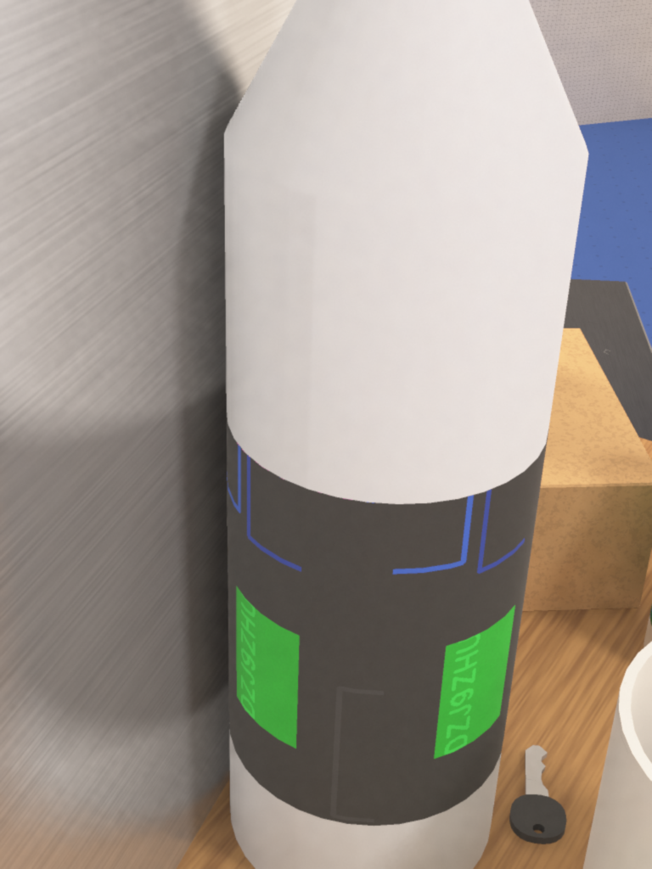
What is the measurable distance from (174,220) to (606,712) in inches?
10.59

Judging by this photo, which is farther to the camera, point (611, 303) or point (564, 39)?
point (564, 39)

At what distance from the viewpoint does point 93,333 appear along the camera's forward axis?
0.28m

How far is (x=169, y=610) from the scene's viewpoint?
0.36m

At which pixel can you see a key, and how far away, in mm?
(536,804), 437 mm

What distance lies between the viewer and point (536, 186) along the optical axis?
28.7cm

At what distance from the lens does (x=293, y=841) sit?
1.288ft

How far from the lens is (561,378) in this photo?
56.6cm

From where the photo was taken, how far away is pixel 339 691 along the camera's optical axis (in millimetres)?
354

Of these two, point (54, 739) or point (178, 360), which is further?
point (178, 360)

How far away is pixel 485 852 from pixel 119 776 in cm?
13.6

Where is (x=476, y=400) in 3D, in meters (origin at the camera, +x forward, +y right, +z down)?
(0.308, 0.036, -0.008)

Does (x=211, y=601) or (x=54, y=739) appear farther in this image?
(x=211, y=601)

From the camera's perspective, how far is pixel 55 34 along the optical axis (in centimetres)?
24.3

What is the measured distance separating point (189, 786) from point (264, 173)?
20.9 cm

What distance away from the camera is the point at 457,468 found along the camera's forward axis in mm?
317

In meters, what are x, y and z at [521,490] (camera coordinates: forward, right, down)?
(0.336, 0.051, 0.014)

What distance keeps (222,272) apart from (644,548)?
246 millimetres
